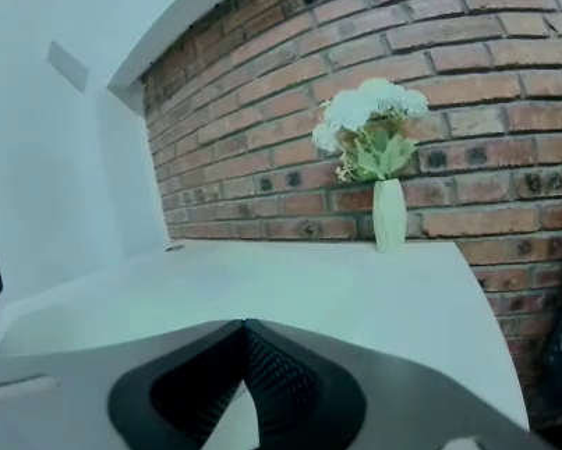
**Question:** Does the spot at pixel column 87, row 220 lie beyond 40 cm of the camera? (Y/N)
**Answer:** Y

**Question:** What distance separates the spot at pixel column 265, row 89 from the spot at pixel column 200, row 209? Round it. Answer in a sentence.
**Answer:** The straight-line distance between the spot at pixel column 265, row 89 and the spot at pixel column 200, row 209 is 42 cm.

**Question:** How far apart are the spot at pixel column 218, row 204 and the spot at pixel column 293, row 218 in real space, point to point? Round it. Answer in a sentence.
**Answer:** The real-world distance between the spot at pixel column 218, row 204 and the spot at pixel column 293, row 218 is approximately 25 cm.

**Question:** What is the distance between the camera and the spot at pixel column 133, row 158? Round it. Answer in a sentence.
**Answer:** Along the camera's viewing axis, the spot at pixel column 133, row 158 is 67 cm out.

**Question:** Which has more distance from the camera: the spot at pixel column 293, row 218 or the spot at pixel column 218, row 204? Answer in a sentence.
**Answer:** Of the two, the spot at pixel column 218, row 204 and the spot at pixel column 293, row 218, the farther is the spot at pixel column 218, row 204.

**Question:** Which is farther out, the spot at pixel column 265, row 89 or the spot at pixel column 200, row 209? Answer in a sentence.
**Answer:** Of the spot at pixel column 265, row 89 and the spot at pixel column 200, row 209, the one farther from the camera is the spot at pixel column 200, row 209.

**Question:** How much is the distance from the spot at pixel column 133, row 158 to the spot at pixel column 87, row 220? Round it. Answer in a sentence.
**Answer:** Measured in 3D, the distance from the spot at pixel column 133, row 158 to the spot at pixel column 87, row 220 is 30 cm.

